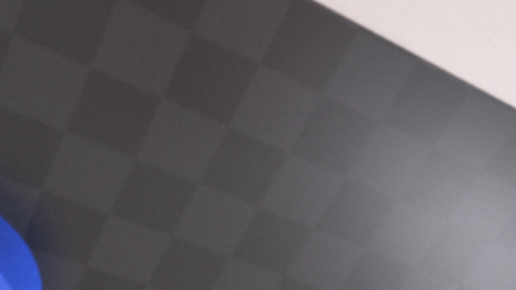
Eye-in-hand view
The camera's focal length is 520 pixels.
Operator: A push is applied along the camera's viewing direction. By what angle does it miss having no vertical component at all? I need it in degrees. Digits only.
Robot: 66
